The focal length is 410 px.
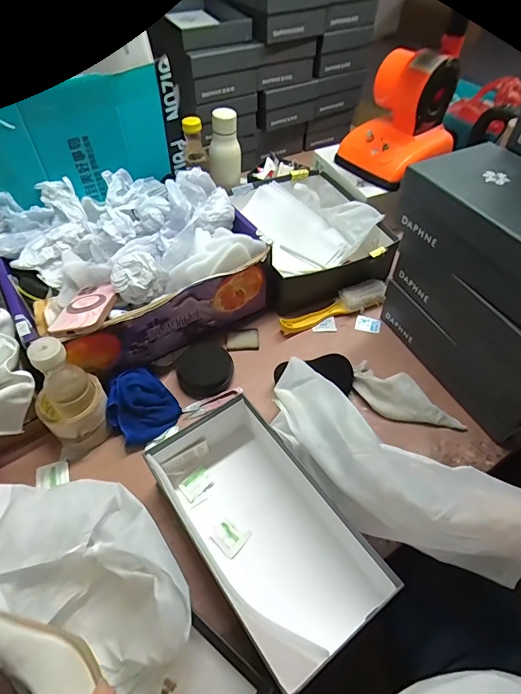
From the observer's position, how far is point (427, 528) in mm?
424

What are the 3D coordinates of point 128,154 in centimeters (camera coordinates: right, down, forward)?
(-23.0, -33.4, 71.2)

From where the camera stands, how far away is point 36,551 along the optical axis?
1.485ft

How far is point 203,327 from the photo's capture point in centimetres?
71.6

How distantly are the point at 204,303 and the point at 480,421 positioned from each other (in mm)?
472

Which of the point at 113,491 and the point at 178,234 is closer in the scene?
the point at 113,491

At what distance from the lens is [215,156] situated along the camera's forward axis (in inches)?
33.39

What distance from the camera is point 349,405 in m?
0.566

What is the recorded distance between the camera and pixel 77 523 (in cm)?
46.2

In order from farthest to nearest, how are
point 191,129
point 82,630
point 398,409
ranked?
point 191,129
point 398,409
point 82,630

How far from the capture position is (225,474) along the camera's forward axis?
0.584 metres

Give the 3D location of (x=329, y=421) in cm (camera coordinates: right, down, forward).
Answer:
(8.9, 9.6, 52.8)

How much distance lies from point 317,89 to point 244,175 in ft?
0.923

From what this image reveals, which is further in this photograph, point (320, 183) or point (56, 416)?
point (320, 183)

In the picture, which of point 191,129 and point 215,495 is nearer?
point 215,495

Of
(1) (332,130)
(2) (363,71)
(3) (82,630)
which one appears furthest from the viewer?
(1) (332,130)

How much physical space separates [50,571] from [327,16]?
1124 mm

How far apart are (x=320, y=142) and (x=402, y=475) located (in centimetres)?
98.8

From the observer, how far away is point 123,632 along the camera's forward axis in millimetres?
457

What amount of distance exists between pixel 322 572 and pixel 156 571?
8.16 inches

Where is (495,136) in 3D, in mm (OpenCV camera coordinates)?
(483, -433, 842)

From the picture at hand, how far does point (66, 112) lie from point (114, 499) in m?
0.573

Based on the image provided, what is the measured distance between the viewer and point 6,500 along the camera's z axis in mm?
488
